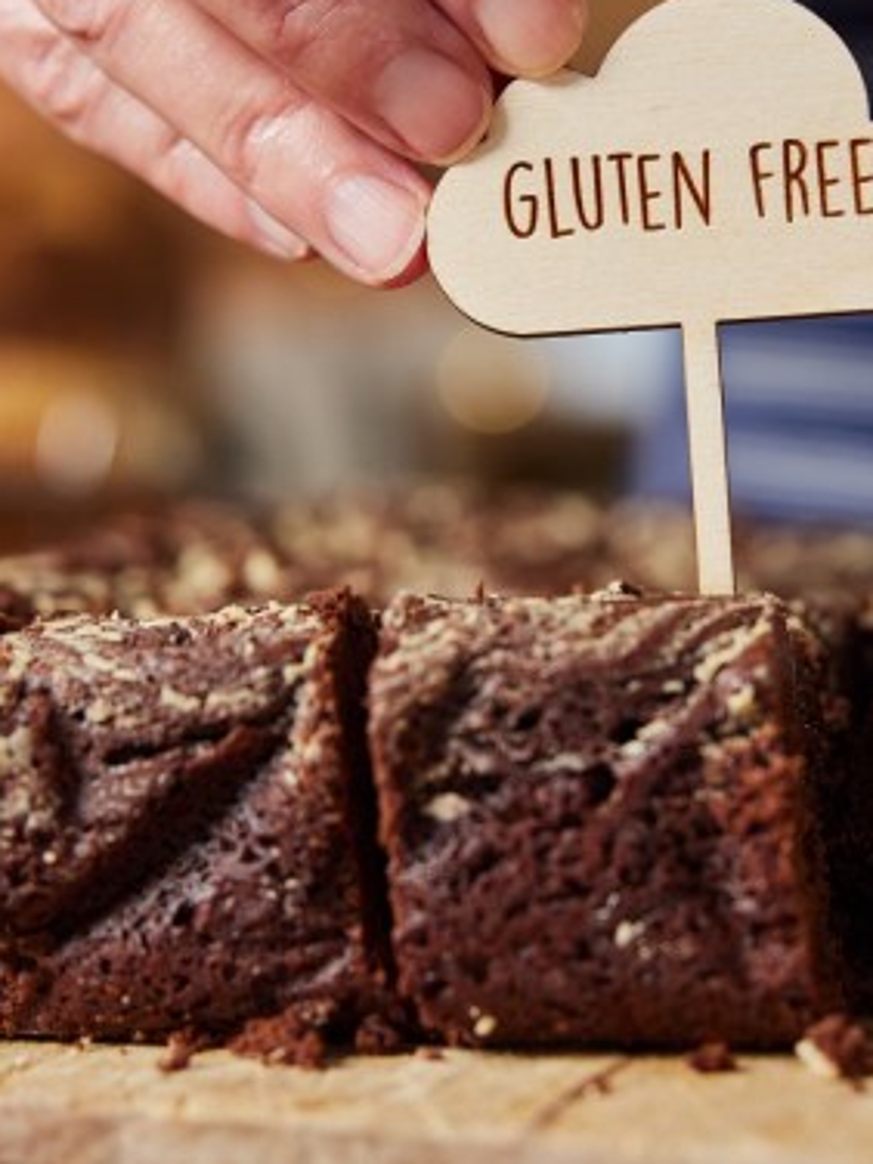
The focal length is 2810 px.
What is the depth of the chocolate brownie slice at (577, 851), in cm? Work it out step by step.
Opposite edges: (376, 821), (826, 821)
Physical size ≈ 5.1 cm
Size in pixels = 826 − 376 = 450 px
Depth = focal length × physical size / size in pixels = 2810 × 5.1 / 450 = 31.8 cm
